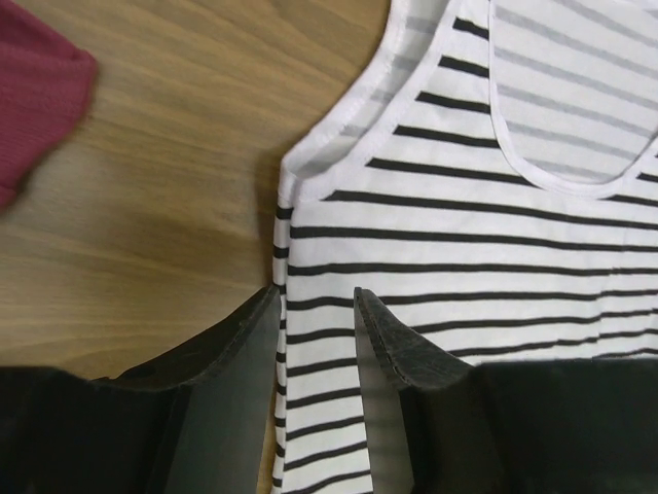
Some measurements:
[request] From this vantage point, how far off is the striped cloth located at column 476, row 185? Round it. Tell me briefly.
[reply] It's about 23 cm away.
[request] How far does the red cloth located at column 46, row 74 sit from the gripper fingertips? Round it. Tell me briefly.
[reply] 11 cm.
[request] need to line the fingers up with the striped cloth located at column 476, row 185, which way, left or right? Tell me briefly.
[reply] Right, judging by the image.
